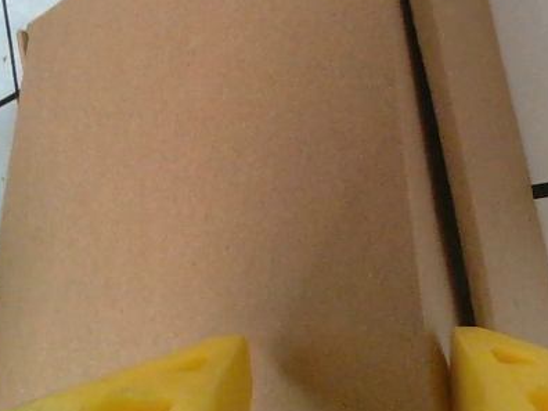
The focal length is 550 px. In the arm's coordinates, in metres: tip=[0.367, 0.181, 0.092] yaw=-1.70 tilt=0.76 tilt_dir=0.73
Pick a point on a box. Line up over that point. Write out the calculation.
Box: pixel (267, 147)
Going straight down, the gripper lands at: (345, 362)
Gap right in the image ≈ -0.020 m
Gap up in the image ≈ 0.038 m
Image right, in the arm's axes = (cos(yaw), sin(yaw)) = (cos(-1.70), sin(-1.70)) = (-0.129, -0.992)
Image up, in the arm's axes = (-sin(yaw), cos(yaw)) = (0.992, -0.129)
Move = gap right × image right + gap up × image up = -0.020 × (-0.129, -0.992) + 0.038 × (0.992, -0.129) = (0.040, 0.015) m
Target = tip + move = (0.367, 0.181) + (0.040, 0.015) = (0.407, 0.196) m
Distance to move = √(0.040² + 0.015²) = 0.043 m
Lined up before moving (within 0.02 m)? 0.043 ≥ 0.02, so no
